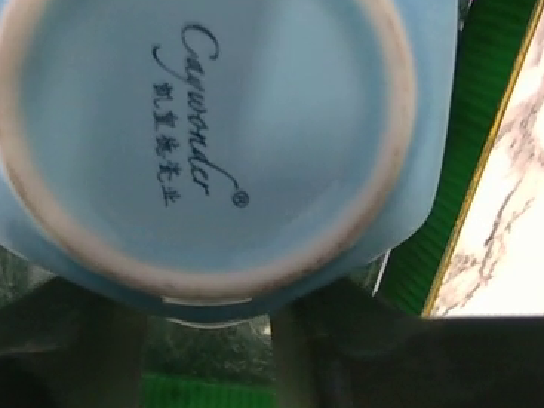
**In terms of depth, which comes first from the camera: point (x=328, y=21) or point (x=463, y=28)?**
point (x=328, y=21)

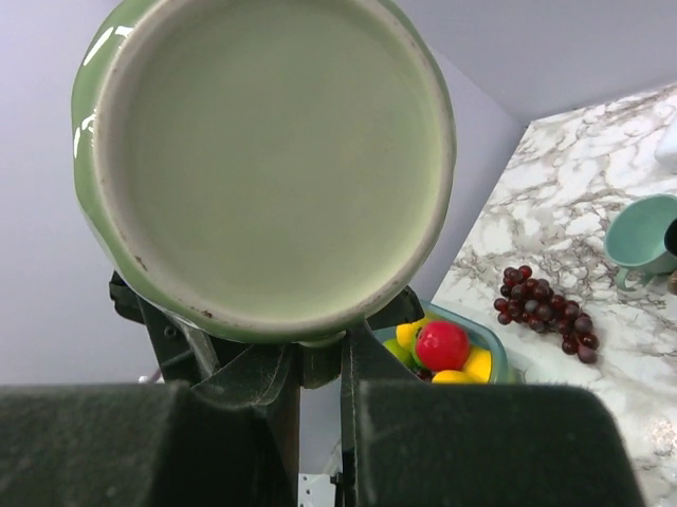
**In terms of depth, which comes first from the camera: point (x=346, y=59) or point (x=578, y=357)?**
point (x=346, y=59)

